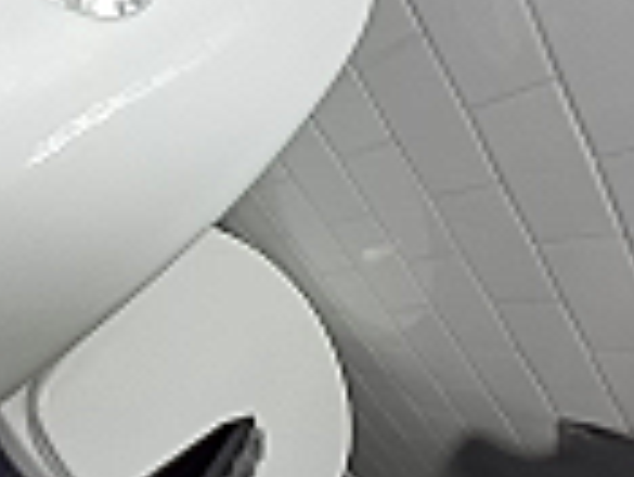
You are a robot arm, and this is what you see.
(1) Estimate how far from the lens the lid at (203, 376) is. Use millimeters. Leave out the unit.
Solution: 593
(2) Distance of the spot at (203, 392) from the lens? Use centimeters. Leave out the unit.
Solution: 58.9
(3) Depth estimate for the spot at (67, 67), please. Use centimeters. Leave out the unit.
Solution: 17.1
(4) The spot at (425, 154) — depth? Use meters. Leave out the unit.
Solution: 0.486
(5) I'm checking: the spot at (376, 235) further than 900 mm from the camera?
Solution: no
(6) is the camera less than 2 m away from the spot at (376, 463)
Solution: yes
